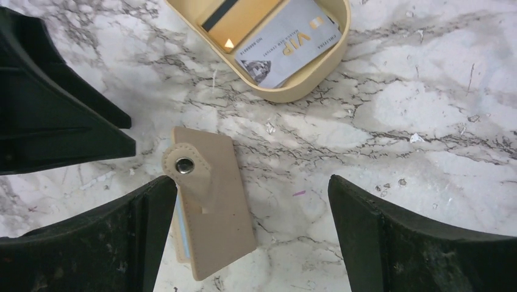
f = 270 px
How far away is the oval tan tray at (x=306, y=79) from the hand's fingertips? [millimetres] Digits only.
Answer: 97
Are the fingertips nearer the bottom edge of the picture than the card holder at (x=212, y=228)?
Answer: no
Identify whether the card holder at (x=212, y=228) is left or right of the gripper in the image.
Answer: left
